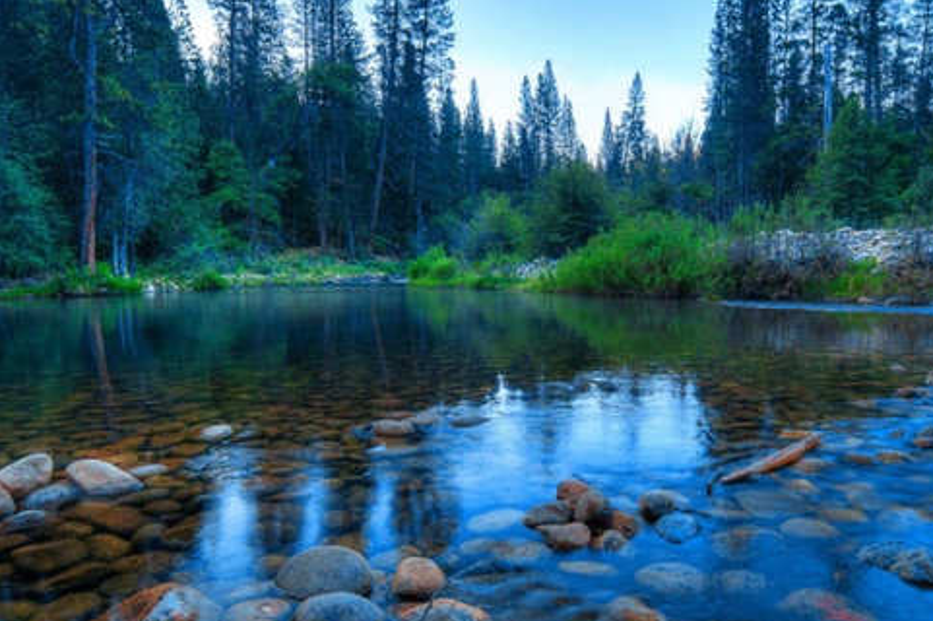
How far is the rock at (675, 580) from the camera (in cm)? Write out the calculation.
Endpoints: (634, 575), (707, 580)
Physical size ~ 24.7 cm
Apparent size = sqrt((707 - 634)**2 + (580 - 575)**2) = 73 px
Focal length ~ 620 px
Depth = focal length * physical size / apparent size = 620 * 24.7 / 73 = 209.8 cm
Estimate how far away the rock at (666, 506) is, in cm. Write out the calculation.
Endpoints: (638, 511), (687, 497)
Physical size ~ 22.0 cm
Apparent size = sqrt((687 - 638)**2 + (511 - 497)**2) = 51 px
Depth = focal length * physical size / apparent size = 620 * 22.0 / 51 = 267.5 cm
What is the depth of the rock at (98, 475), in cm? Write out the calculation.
Endpoints: (67, 477), (137, 477)
Physical size ~ 34.3 cm
Apparent size = 137 - 67 = 70 px
Depth = focal length * physical size / apparent size = 620 * 34.3 / 70 = 303.8 cm
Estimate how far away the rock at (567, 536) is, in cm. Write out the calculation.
Endpoints: (543, 540), (592, 534)
Physical size ~ 19.2 cm
Apparent size = sqrt((592 - 543)**2 + (540 - 534)**2) = 49 px
Depth = focal length * physical size / apparent size = 620 * 19.2 / 49 = 242.9 cm
